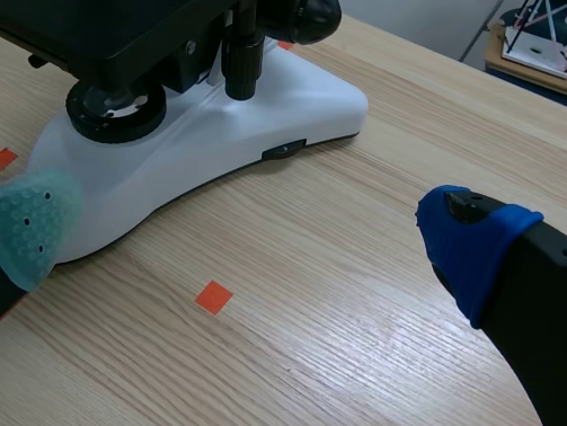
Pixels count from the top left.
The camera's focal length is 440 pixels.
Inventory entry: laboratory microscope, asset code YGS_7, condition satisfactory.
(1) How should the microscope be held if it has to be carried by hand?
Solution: With both hands, supporting the base.
(2) Tell me how far into the scene the surface at (x=92, y=21) sits, measured from the camera. (in meters)
Solution: Its depth is about 0.178 m.
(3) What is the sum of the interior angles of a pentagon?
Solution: 540 degrees
(4) Looking at this photo, what's the depth of the surface at (x=348, y=366) in meters?
Solution: That's 0.300 m.
(5) how far away is the surface at (x=348, y=366) from the surface at (x=18, y=389)
(in meters)
Solution: ~0.206 m
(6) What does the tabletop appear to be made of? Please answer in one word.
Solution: Wood
(7) The surface at (x=18, y=389) vs the surface at (x=284, y=285): is the first one nearer the camera? Return a boolean.
Solution: True
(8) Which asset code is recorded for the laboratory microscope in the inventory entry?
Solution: The recorded asset code is YGS_7.
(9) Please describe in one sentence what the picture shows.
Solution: A microscope with a white base and black upper parts stands on a light wooden table marked with small red squares, with part of a gripper visible at the edges.
